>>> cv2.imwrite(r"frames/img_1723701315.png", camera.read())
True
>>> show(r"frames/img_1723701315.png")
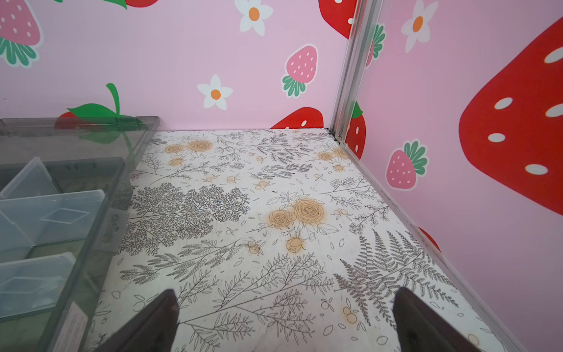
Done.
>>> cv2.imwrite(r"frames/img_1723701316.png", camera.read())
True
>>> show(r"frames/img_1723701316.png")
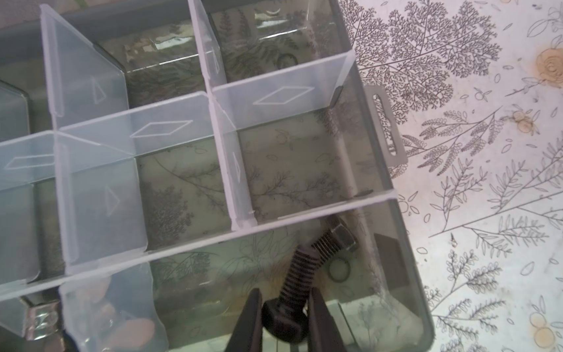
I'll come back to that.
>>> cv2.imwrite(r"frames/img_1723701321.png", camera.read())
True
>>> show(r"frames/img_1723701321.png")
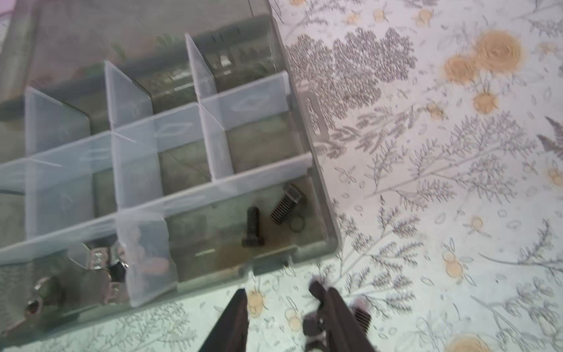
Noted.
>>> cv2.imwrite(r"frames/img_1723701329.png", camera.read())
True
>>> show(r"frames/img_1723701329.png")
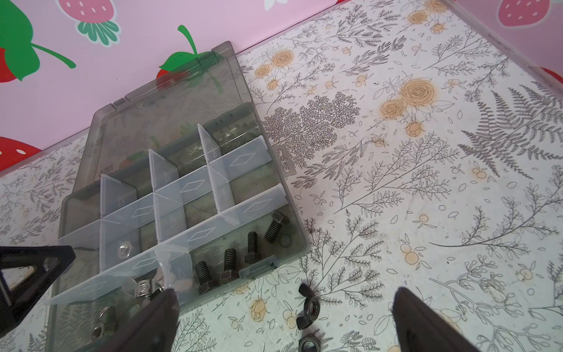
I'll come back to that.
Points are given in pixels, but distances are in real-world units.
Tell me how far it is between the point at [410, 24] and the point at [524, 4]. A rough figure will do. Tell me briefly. The distance is about 14 centimeters.
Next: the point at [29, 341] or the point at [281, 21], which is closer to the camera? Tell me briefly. Looks like the point at [29, 341].
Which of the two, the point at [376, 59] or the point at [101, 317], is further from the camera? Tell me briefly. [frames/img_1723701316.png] I think the point at [376, 59].
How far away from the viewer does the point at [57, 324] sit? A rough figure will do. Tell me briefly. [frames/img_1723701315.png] Maybe 13 centimeters.
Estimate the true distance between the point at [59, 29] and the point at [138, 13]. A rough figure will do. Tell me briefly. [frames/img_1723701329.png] roughly 12 centimeters
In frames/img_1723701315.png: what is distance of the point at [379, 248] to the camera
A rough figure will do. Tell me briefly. 25 centimeters.
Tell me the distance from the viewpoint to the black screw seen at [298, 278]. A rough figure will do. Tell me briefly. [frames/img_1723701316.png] The black screw seen at [298, 278] sits about 9 centimeters away.
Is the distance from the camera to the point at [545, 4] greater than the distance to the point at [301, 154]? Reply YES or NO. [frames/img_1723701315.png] NO.
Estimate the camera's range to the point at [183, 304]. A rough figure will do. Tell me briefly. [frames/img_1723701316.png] Looks like 15 centimeters.
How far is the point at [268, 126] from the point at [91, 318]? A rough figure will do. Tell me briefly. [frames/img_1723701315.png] About 41 centimeters apart.
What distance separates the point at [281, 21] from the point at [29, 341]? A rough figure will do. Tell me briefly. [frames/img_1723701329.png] About 61 centimeters.
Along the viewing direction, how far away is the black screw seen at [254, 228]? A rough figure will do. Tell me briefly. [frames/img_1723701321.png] Depth: 19 centimeters.
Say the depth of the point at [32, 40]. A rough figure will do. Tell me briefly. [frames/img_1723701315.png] Somewhere near 34 centimeters.
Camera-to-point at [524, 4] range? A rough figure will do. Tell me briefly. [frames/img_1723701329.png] 30 centimeters from the camera.
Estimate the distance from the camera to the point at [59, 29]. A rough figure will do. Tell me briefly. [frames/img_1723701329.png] It's roughly 35 centimeters from the lens.
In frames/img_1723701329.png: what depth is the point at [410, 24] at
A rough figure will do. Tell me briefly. Estimated at 34 centimeters.
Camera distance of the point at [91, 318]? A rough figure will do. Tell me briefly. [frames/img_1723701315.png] 17 centimeters or so.
